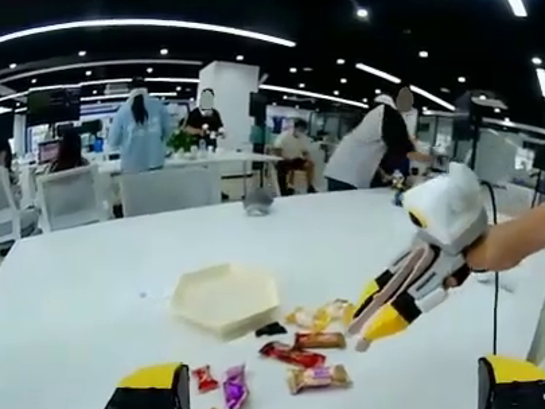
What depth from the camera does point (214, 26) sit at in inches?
139.66

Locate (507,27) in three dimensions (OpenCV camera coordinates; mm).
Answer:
(2734, -2386, 2123)

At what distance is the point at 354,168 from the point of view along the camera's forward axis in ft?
5.576

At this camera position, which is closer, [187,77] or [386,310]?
[386,310]

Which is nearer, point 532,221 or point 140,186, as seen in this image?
point 532,221

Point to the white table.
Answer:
[65, 316]

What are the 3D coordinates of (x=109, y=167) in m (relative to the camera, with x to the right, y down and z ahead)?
(-1.719, -0.413, 2.620)

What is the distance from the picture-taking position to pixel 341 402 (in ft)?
0.967

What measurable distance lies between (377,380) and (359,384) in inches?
1.08

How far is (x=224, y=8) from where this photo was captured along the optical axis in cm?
336.8

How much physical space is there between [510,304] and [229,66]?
19.575 ft

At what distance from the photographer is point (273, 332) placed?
43.7 cm

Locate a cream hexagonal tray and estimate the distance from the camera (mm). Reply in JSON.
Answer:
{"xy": [226, 299], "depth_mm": 531}

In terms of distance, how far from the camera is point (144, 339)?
0.405 m

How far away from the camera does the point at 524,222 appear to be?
222mm

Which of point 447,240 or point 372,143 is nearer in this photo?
point 447,240

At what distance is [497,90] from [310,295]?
20.159ft

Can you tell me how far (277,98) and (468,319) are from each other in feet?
19.901

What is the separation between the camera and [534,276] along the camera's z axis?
1.898ft
